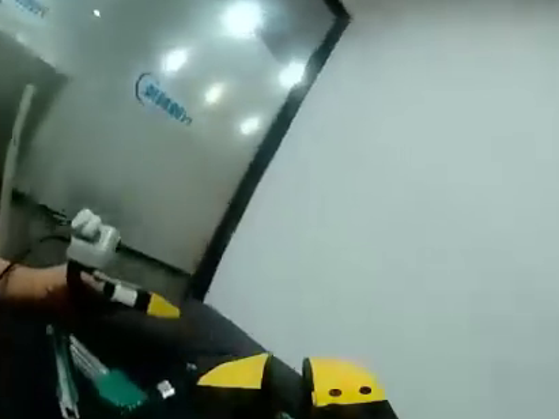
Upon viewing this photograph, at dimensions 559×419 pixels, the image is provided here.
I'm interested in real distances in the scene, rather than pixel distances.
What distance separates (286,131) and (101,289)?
951 mm

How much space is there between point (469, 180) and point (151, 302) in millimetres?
711

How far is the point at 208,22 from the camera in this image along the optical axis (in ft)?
2.818

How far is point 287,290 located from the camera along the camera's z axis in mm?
803

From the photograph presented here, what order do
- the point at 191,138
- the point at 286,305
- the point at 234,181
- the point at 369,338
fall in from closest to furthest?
the point at 369,338
the point at 286,305
the point at 191,138
the point at 234,181

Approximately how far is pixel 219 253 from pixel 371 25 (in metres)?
1.242

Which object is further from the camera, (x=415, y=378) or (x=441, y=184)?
(x=441, y=184)

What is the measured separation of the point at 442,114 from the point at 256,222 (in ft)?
2.321

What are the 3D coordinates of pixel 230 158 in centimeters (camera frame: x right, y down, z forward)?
(-18.2, -19.0, 104.7)

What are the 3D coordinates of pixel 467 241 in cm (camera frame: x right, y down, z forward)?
(41.9, 6.7, 54.2)

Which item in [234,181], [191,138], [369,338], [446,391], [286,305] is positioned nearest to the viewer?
[446,391]

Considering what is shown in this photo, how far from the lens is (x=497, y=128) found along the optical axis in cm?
57.8

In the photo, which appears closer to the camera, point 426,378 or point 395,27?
point 426,378

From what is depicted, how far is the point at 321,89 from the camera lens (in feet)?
3.667

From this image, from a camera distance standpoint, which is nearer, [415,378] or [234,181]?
[415,378]

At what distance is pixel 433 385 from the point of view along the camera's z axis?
1.486 ft

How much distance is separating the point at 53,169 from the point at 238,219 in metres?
0.679

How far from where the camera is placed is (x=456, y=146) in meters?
0.645

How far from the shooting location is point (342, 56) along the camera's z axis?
3.758 feet

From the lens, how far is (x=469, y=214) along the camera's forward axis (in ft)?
1.840

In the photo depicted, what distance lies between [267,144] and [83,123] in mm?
692

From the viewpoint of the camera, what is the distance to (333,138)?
0.948m

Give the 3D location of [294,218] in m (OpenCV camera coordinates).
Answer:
(0.047, 0.028, 0.904)
